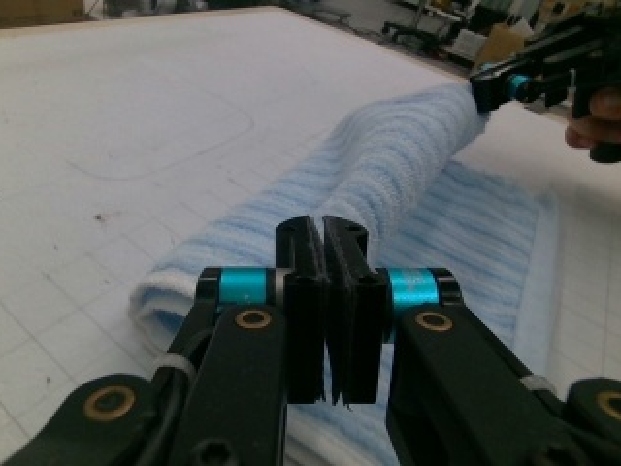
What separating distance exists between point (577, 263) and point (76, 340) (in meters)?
0.29

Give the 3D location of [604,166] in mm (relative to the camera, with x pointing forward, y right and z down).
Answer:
(441, 291, -67)

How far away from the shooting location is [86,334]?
153 millimetres

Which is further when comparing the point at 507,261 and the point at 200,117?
the point at 200,117

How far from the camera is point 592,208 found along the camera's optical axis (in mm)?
355

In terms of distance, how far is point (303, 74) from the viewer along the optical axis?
0.44m

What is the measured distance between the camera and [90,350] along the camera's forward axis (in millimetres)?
149

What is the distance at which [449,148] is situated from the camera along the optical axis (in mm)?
248

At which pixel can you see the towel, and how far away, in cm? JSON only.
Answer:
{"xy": [389, 164], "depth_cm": 20.6}

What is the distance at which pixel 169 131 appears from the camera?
28.5cm

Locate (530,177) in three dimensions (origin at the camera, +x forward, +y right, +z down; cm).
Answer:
(37.3, 18.6, -4.7)

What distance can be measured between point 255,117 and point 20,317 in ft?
0.76

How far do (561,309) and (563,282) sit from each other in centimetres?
2.8

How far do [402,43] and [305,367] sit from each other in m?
3.50

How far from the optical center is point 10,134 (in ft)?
0.78

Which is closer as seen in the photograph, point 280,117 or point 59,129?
point 59,129

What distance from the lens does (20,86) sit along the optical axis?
282 mm
